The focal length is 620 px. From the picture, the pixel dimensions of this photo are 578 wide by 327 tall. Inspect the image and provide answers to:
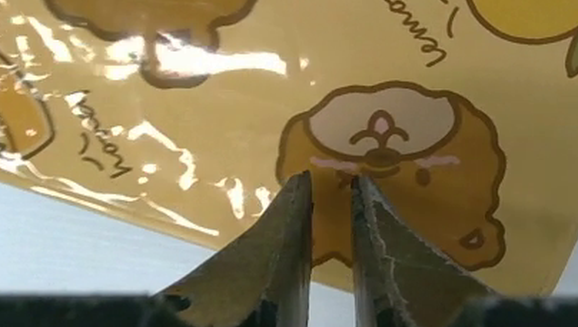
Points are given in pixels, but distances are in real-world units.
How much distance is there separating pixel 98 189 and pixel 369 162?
0.071 meters

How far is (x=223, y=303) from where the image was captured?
7.6 cm

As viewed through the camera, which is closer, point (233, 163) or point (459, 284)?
point (459, 284)

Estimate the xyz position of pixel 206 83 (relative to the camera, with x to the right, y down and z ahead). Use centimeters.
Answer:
(-2.0, -2.0, 15.2)

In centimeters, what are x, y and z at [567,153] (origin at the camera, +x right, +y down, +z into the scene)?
(6.6, -0.2, 14.2)

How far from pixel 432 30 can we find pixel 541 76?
27 millimetres

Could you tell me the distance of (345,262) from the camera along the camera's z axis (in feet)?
0.522

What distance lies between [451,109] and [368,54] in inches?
0.93

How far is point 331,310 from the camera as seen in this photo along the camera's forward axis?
23.2cm

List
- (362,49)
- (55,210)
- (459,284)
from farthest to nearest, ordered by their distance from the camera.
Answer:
(55,210)
(362,49)
(459,284)

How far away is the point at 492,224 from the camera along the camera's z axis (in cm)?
15.0

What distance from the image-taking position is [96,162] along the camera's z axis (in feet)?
0.533

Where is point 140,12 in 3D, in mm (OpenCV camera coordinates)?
(-35, -36, 149)

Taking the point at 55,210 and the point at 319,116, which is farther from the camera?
the point at 55,210

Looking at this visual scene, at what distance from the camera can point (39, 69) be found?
0.157 metres

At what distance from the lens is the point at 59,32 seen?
15.3 cm

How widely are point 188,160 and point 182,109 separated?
0.044 ft

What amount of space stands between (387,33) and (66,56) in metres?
0.079

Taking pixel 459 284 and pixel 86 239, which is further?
pixel 86 239

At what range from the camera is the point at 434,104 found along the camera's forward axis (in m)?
0.144

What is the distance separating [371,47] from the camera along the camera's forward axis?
14.2 centimetres

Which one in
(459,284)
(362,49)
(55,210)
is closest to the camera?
(459,284)
